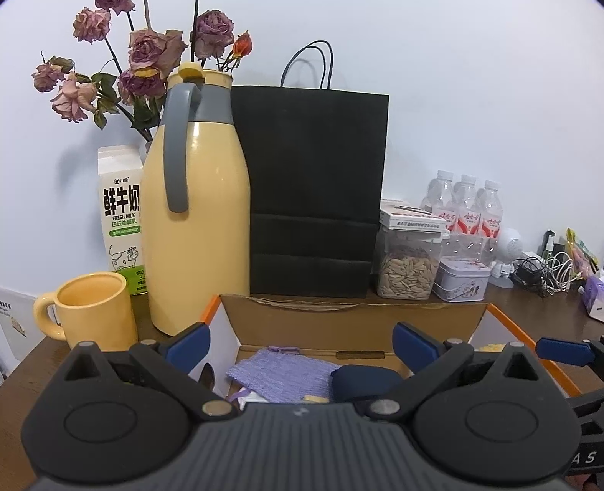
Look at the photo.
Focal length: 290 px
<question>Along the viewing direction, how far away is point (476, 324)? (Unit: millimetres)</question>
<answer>302 mm</answer>
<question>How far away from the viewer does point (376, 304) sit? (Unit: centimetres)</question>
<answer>28.7 cm</answer>
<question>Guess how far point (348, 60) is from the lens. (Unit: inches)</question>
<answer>17.8 in</answer>
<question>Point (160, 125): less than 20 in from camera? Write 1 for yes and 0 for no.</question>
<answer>1</answer>
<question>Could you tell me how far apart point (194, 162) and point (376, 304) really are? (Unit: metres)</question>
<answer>0.235 m</answer>
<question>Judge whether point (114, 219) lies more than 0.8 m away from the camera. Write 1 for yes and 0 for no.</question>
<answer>0</answer>
